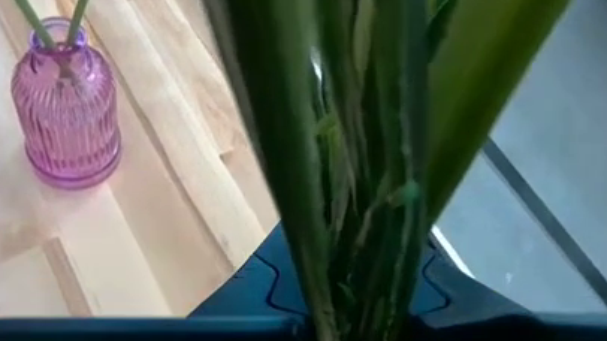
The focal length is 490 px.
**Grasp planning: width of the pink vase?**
About 2.3 inches

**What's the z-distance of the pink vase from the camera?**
About 10.6 inches

